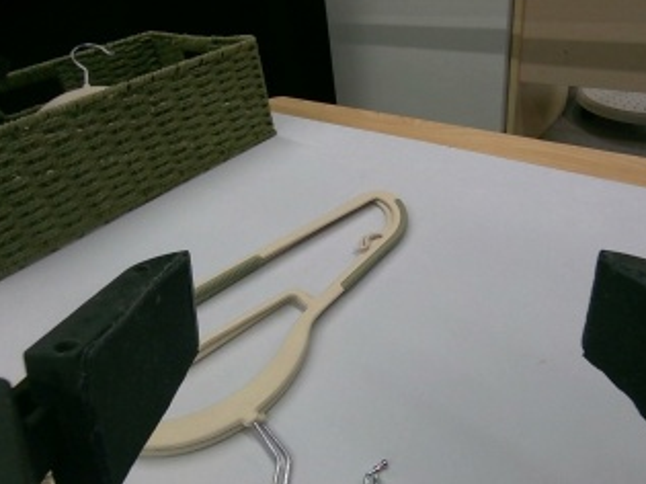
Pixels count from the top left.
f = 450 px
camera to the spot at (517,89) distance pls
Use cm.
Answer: 142.3 cm
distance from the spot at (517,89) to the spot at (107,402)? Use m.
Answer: 1.604 m
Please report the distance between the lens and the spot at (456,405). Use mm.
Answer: 235 mm
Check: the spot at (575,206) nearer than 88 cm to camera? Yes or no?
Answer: yes
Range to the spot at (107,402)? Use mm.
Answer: 66 mm
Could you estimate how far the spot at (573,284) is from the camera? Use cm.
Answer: 28.8 cm
